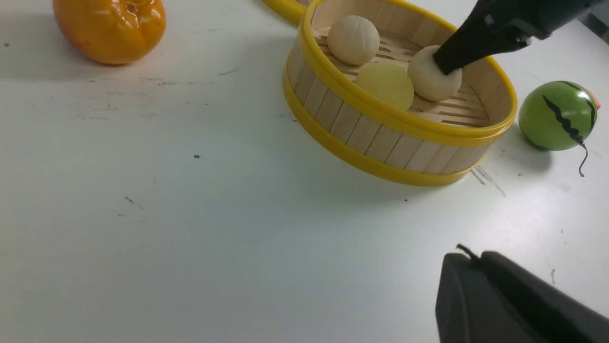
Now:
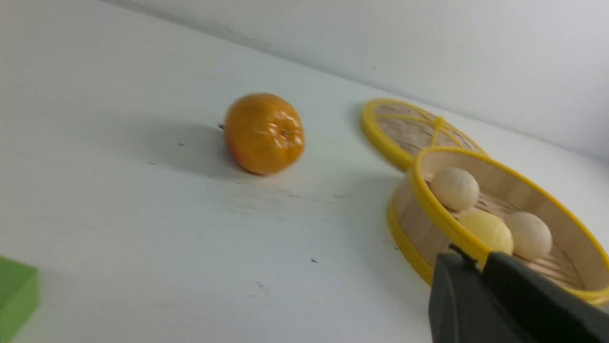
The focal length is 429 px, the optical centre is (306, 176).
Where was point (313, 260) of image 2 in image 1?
[196, 155]
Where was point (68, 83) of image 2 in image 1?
out of view
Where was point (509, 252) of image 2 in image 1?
[411, 102]
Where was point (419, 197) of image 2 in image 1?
[309, 59]
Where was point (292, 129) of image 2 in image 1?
[144, 1]
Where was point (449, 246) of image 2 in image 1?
[345, 109]
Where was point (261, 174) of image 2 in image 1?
[120, 64]
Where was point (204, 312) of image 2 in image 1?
[67, 246]
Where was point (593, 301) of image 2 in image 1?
[495, 133]
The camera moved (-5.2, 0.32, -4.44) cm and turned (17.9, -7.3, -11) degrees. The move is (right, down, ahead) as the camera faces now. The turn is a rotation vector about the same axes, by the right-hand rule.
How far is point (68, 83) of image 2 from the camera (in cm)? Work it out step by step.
In image 1: out of view, so can't triangulate
Estimated depth: about 44.7 cm
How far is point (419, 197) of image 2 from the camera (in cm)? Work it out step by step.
In image 1: (309, 59)
Lens distortion: small
With the camera's turn undone = (309, 59) rotated by (-17.9, 7.3, 11) degrees = (372, 203)
Parallax in x = 372 - 419 = -47 px
Pixels from centre = 372 - 306 = 66 px
Depth = (focal length * move right - pixels from centre * move ahead) / parallax = (429 * (-5.2) - 66 * (-4.44)) / (-47) = (-2230.8 - (-293.04)) / (-47) = -1937.76 / (-47) = 41.2 cm
